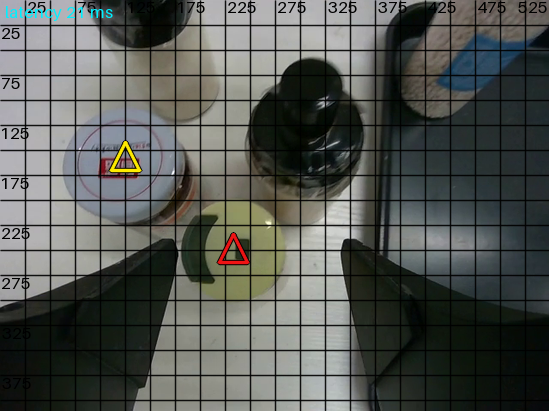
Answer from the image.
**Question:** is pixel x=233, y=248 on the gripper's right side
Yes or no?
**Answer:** no

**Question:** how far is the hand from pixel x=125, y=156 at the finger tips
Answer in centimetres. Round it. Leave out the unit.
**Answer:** 9

